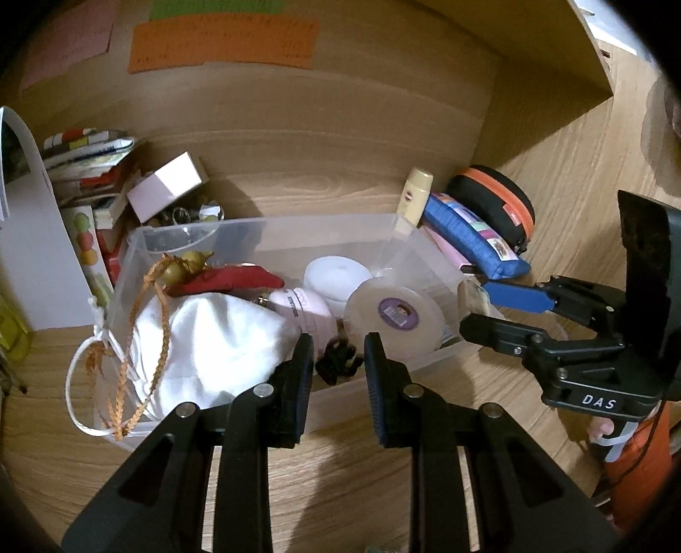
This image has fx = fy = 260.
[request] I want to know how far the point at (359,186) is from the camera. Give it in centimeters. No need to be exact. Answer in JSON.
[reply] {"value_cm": 36}
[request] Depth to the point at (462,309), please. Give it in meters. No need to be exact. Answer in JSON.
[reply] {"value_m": 0.15}
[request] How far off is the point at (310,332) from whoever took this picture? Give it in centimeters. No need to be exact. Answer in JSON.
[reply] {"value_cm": 15}
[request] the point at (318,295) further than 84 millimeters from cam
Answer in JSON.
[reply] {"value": true}
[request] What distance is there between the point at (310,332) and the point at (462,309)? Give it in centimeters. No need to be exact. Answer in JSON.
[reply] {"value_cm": 10}
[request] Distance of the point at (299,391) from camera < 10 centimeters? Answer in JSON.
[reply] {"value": true}
